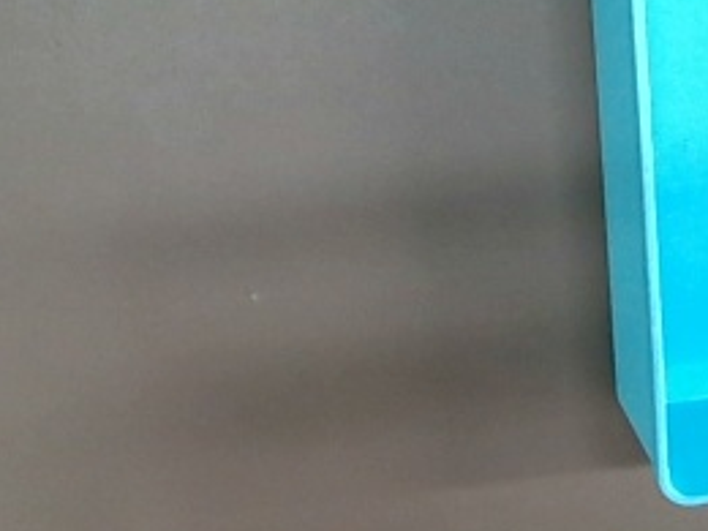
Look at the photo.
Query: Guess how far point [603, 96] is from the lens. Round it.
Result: 20 in
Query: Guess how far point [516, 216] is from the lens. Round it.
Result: 22 in
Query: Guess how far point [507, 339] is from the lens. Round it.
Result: 22 in
